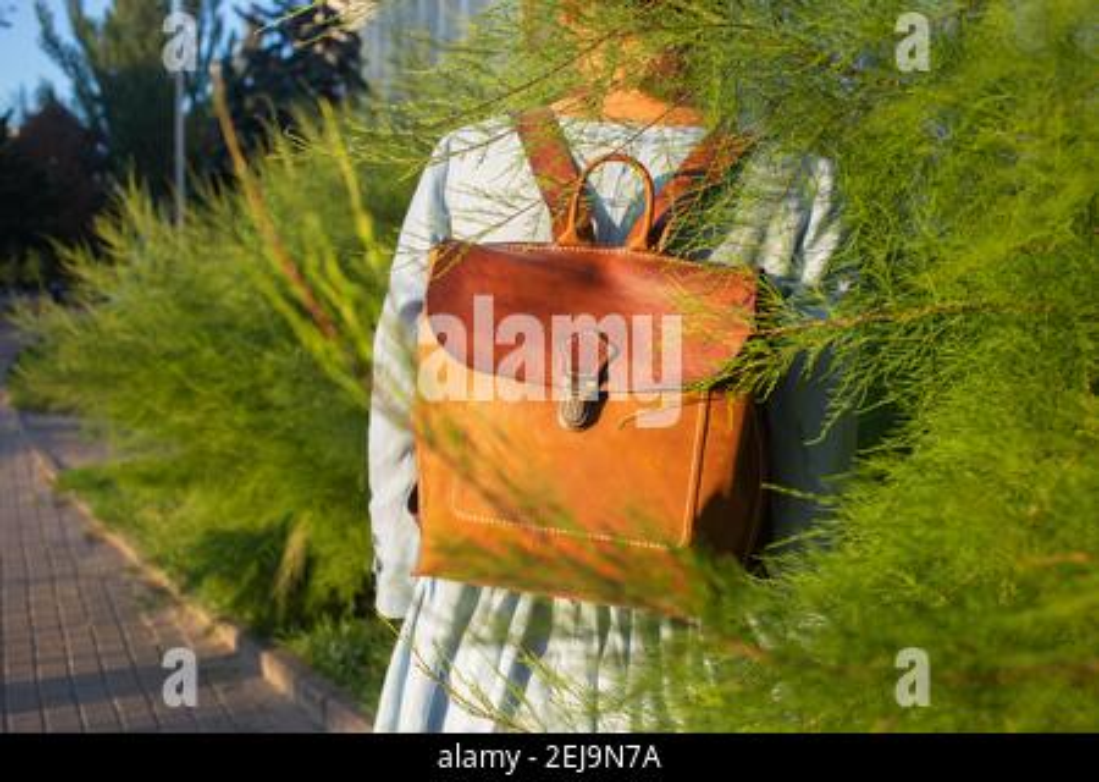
What's the z-distance of the backpack buckle from the camera? In meters, please. Round it.
=> I'd estimate 1.7 meters.
How far back from the point at (821, 25) is the point at (597, 348) along the optical axis? In meters, please. Round it.
=> Roughly 0.2 meters.
Is it the case that the point at (1034, 208) is closer to the camera than the point at (653, 240)? (Y/N)
=> Y
depth of the brown leather backpack at (584, 399)
In meters, please. Round it.
=> Somewhere near 1.7 meters.
